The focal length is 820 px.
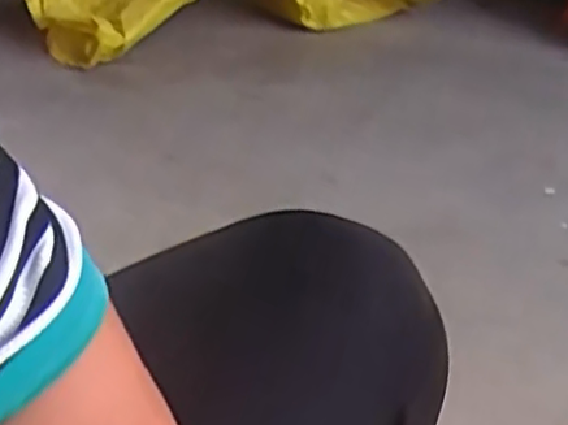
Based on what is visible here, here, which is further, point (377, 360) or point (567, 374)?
point (567, 374)

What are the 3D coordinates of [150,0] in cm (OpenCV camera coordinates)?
(-25.7, -40.8, 158.8)

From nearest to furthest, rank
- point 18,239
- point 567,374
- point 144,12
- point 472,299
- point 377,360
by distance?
point 18,239
point 377,360
point 567,374
point 472,299
point 144,12

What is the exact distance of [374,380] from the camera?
32.8 centimetres

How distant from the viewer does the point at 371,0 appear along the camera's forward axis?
176.6 centimetres

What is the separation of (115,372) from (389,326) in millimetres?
111

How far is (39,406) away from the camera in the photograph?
0.819 feet

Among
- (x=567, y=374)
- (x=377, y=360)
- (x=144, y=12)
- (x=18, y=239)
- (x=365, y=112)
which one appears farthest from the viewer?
(x=144, y=12)

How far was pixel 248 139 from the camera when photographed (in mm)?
1580

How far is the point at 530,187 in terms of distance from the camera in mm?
1228

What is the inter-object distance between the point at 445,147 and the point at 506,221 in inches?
8.65

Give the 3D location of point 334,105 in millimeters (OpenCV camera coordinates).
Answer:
(90, -190, 1456)

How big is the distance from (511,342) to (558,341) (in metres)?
0.05

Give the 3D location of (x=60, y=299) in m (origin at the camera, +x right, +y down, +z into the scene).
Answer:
(-0.065, 0.025, 0.245)

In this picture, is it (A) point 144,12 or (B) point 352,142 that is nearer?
(B) point 352,142

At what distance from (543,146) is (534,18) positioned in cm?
51.4

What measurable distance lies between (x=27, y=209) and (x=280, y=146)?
50.54 inches

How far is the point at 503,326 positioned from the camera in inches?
37.12

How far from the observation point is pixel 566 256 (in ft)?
3.38

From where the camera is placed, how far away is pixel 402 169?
4.414 ft

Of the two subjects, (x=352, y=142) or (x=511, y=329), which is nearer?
(x=511, y=329)

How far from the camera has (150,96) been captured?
1747 mm

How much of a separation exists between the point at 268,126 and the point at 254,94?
0.302 feet
